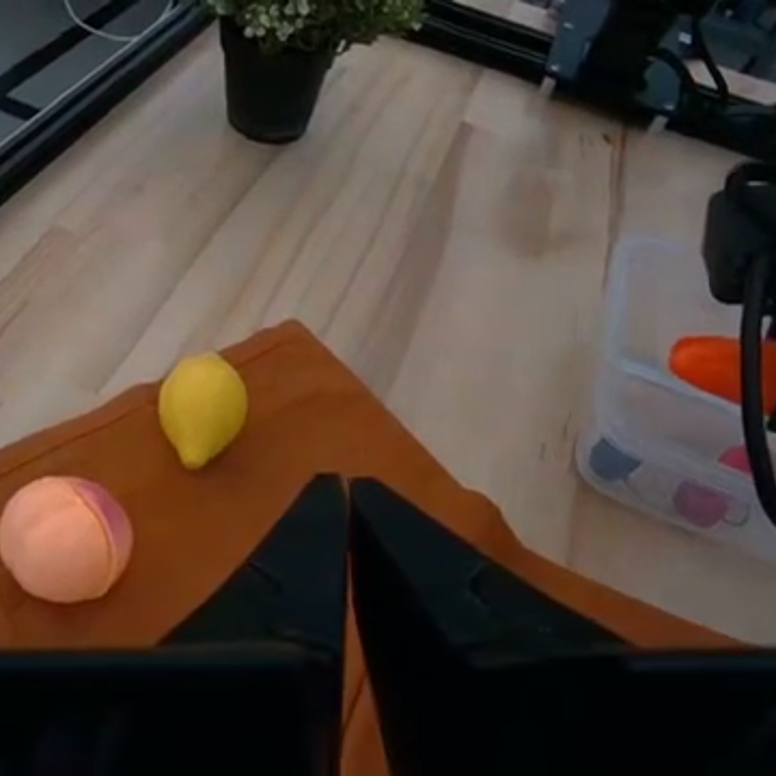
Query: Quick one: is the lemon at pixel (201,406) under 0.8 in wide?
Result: Nope.
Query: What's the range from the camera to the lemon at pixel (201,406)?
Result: Around 0.329 m.
